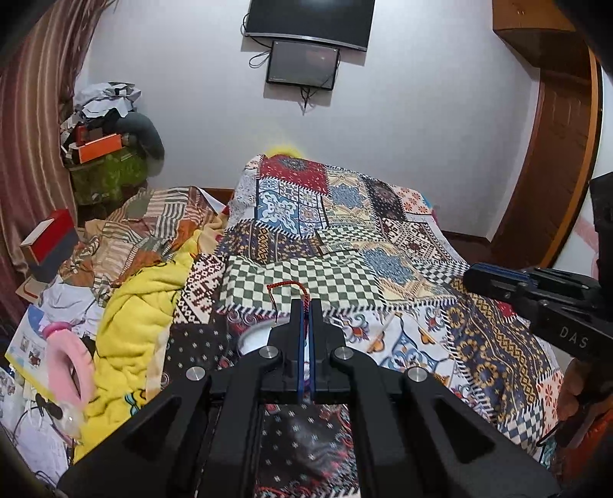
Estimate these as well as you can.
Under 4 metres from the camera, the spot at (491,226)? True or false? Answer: true
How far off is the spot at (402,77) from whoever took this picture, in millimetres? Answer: roughly 1160 millimetres
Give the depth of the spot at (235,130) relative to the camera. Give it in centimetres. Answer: roughly 132.8 centimetres
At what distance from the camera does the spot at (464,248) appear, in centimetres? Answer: roughly 184.6 centimetres
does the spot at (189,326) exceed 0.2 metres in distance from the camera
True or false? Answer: true
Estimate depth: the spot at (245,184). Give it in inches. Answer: roughly 27.3 inches
